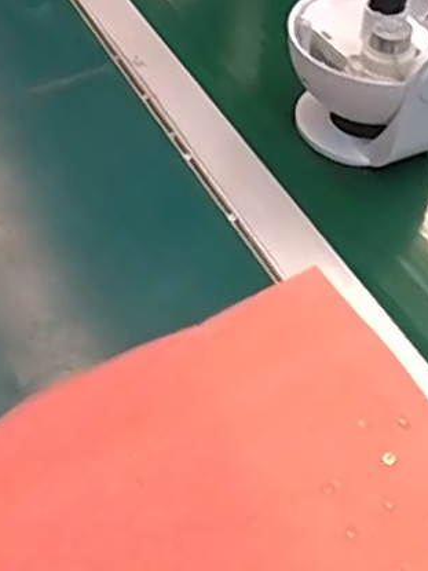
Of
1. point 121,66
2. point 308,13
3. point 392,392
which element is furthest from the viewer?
point 121,66

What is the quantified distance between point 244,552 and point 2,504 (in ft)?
0.353

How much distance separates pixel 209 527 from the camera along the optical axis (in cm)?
36.5

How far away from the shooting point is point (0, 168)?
21.24 inches

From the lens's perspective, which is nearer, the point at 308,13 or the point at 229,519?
the point at 229,519

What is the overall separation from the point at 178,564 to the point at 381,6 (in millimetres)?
342

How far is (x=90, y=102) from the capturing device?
56.6cm

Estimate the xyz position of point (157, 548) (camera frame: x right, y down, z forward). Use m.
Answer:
(-0.024, 0.111, 0.358)

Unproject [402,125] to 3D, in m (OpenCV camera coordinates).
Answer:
(0.116, -0.098, 0.497)

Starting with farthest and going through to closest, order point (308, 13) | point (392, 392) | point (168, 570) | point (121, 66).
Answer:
point (121, 66), point (308, 13), point (392, 392), point (168, 570)

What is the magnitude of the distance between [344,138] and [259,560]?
0.293m

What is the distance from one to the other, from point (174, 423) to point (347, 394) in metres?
0.087

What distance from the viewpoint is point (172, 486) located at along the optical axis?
1.228ft

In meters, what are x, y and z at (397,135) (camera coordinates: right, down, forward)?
(0.114, -0.093, 0.501)

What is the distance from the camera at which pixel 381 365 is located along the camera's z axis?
420 millimetres

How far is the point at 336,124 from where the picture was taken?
0.565m

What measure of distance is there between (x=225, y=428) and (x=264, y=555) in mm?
61

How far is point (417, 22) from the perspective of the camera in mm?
514

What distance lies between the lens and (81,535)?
35.9 cm

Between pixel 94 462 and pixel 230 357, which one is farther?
pixel 230 357

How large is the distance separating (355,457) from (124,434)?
108 millimetres

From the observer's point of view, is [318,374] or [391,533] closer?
[391,533]

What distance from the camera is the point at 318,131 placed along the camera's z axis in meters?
0.553
